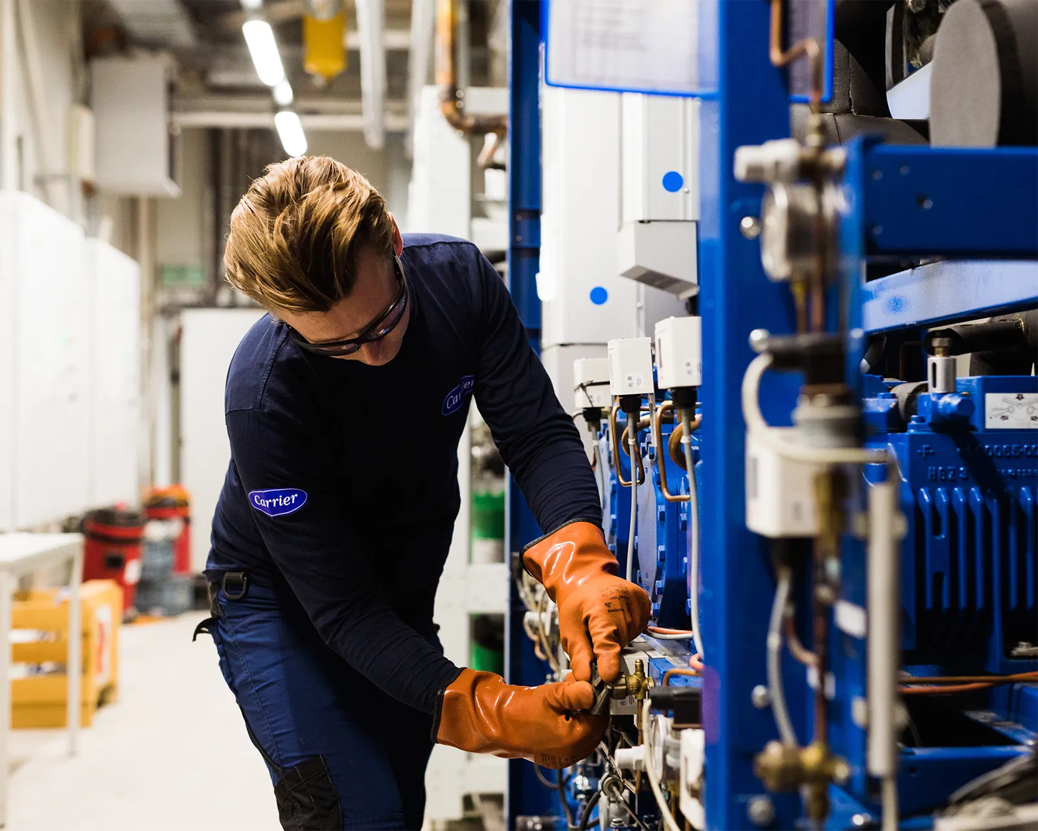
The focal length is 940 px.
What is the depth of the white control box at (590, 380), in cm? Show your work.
Edges: (591, 358), (591, 408)
Physical span ≈ 9.6 cm
Apparent span = 408 - 358 = 50 px
Distance from the camera = focal length * physical span / apparent span = 940 * 9.6 / 50 = 180.5 cm
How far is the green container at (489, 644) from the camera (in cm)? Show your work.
Edges: (487, 614), (486, 670)
Physical span ≈ 18.0 cm
Apparent span = sqrt((487 - 486)^2 + (670 - 614)^2) = 56 px
Distance from the camera = focal length * physical span / apparent span = 940 * 18.0 / 56 = 302.1 cm
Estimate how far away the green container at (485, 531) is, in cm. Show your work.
Edges: (487, 490), (487, 563)
Physical span ≈ 22.3 cm
Apparent span = 563 - 490 = 73 px
Distance from the camera = focal length * physical span / apparent span = 940 * 22.3 / 73 = 287.2 cm
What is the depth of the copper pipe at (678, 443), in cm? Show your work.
Edges: (698, 413), (695, 463)
Physical span ≈ 7.0 cm
Apparent span = sqrt((698 - 695)^2 + (463 - 413)^2) = 50 px
Distance from the camera = focal length * physical span / apparent span = 940 * 7.0 / 50 = 131.6 cm
